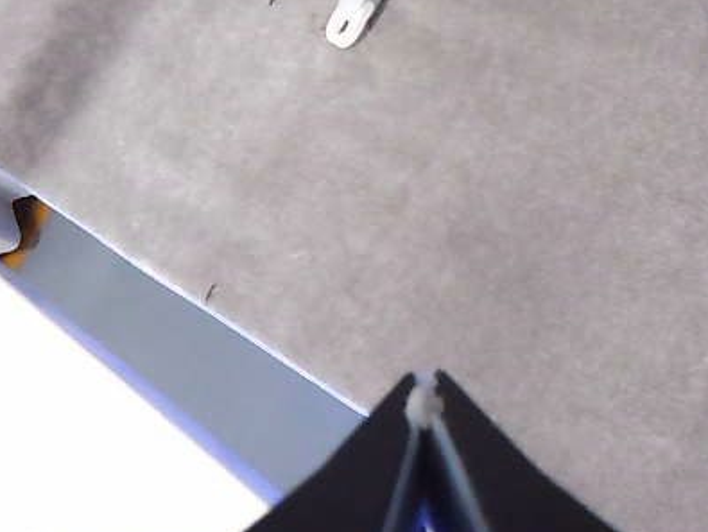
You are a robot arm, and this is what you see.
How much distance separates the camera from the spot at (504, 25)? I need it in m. 0.344 m
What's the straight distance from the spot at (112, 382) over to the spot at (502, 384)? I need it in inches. 8.0 in
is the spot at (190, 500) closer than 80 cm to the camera Yes
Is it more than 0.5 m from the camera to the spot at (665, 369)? No
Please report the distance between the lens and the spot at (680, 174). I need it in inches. 11.2 in
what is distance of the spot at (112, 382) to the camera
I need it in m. 0.407 m
